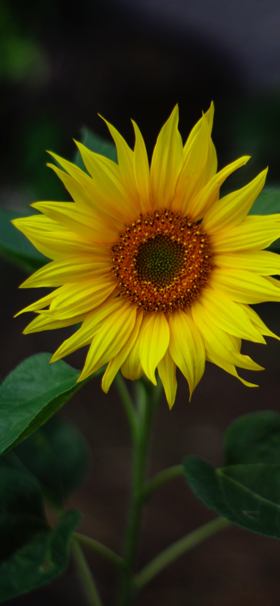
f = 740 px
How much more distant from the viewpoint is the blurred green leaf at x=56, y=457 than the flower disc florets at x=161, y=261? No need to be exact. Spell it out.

five inches

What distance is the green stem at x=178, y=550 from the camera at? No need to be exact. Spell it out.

eighteen inches

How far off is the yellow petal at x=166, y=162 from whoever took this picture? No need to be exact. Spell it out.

fourteen inches

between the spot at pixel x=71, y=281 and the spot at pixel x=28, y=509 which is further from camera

the spot at pixel x=28, y=509

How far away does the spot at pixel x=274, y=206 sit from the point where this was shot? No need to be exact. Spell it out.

fifteen inches

